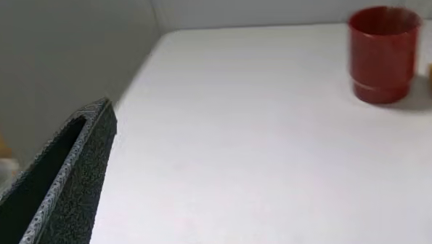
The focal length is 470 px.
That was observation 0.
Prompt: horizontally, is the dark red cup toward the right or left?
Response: right

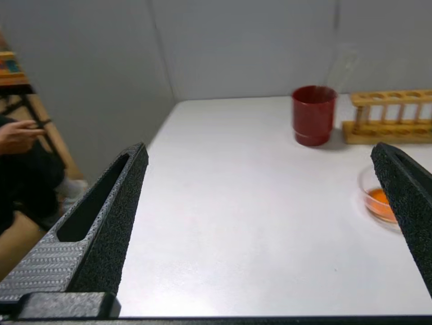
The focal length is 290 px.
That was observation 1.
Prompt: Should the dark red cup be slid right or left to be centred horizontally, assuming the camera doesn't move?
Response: left

